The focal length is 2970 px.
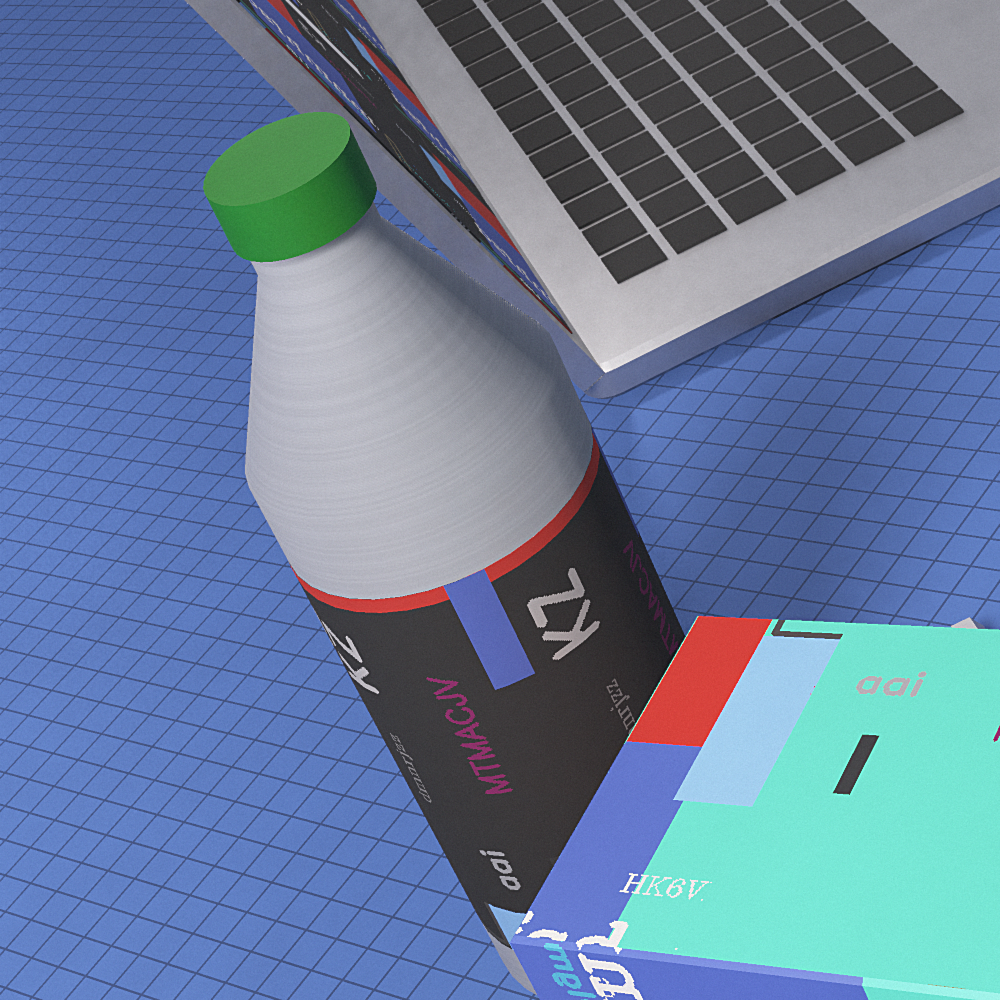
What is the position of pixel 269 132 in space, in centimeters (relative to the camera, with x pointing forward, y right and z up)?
(56.6, -4.4, 7.0)

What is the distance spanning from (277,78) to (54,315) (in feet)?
0.850

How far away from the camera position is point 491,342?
1.871ft

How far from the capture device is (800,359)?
80.7 cm

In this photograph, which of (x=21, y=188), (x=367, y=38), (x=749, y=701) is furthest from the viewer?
(x=21, y=188)

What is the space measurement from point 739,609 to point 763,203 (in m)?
0.164

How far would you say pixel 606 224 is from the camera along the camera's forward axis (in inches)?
34.46

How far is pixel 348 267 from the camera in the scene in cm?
55.7

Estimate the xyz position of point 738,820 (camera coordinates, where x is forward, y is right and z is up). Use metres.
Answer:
(0.410, 0.033, -0.044)

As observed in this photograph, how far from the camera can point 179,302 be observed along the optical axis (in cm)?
96.3

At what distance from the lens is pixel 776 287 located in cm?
82.0

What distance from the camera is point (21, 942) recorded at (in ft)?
2.413

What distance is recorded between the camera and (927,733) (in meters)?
0.409

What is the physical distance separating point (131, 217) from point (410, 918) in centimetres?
40.1

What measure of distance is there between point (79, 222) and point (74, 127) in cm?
7.6

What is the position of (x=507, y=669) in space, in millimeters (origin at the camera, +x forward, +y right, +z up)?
(587, 1, -33)

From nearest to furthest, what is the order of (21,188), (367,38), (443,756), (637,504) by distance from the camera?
(443,756), (637,504), (367,38), (21,188)

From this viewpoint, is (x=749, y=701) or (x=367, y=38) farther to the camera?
(x=367, y=38)

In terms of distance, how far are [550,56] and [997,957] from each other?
2.081 feet

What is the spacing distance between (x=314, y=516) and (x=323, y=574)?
1.6 centimetres

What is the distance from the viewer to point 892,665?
423mm

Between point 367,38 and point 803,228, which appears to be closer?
point 803,228

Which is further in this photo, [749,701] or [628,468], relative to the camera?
[628,468]
